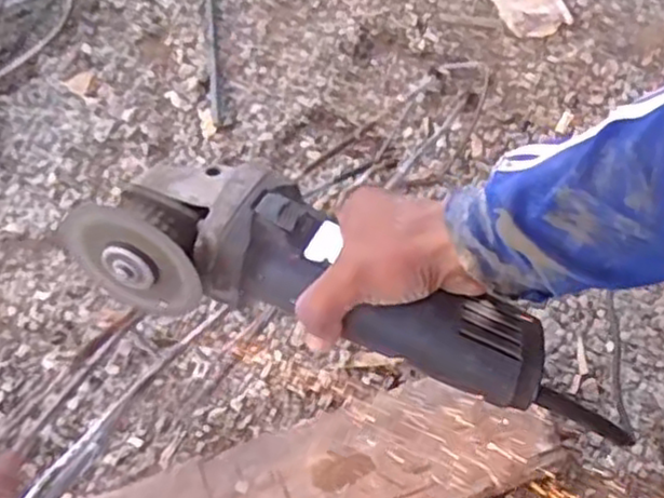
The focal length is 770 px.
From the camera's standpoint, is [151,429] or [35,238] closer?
[151,429]

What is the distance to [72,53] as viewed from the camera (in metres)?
0.868

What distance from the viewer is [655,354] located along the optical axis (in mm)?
634

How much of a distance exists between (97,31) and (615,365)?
2.079ft

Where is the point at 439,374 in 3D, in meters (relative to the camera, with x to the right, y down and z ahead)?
(0.065, 0.075, 0.459)

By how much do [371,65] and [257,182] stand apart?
1.307 ft

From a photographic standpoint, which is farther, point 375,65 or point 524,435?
point 375,65

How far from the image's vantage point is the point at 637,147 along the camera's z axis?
0.339 m

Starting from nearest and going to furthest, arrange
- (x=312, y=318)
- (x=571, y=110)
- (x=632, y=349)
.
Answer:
1. (x=312, y=318)
2. (x=632, y=349)
3. (x=571, y=110)

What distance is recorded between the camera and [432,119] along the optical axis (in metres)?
0.780

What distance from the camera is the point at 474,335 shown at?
439 millimetres

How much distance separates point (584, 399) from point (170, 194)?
37.7 cm

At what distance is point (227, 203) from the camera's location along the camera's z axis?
0.452 metres

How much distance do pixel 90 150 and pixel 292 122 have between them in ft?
0.635

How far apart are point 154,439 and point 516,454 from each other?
294mm

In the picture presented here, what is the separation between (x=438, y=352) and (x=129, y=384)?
1.130ft

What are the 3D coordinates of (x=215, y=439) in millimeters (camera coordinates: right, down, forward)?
(-90, 154, 660)

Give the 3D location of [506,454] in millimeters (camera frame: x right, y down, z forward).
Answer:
(129, 152, 559)

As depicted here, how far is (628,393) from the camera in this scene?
62.4 cm

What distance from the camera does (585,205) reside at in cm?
35.4

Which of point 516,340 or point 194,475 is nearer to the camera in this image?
point 516,340

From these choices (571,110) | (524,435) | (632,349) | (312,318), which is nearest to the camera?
(312,318)

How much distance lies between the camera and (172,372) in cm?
69.1
